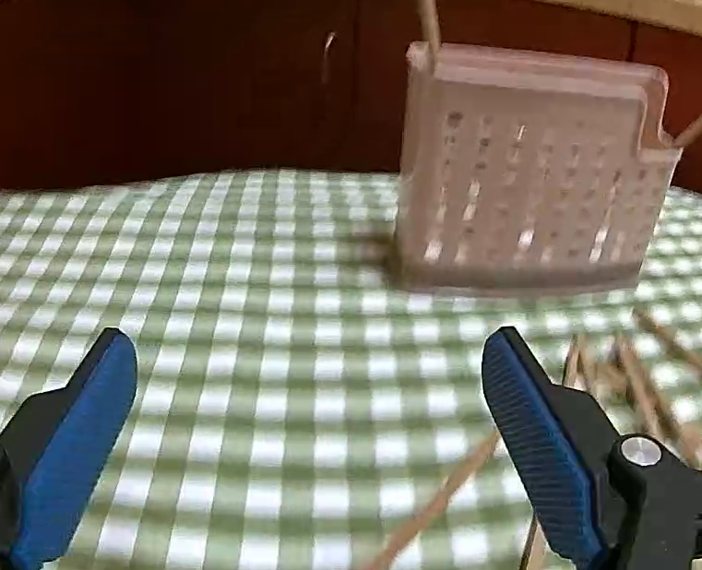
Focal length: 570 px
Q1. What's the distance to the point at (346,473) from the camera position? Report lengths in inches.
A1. 9.8

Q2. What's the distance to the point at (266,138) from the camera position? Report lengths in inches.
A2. 32.8

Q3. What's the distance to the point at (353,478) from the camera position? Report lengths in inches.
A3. 9.7

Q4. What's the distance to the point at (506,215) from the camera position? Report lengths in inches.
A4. 12.9

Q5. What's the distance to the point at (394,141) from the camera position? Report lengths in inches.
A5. 30.4

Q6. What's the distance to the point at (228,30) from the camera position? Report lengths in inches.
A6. 29.6

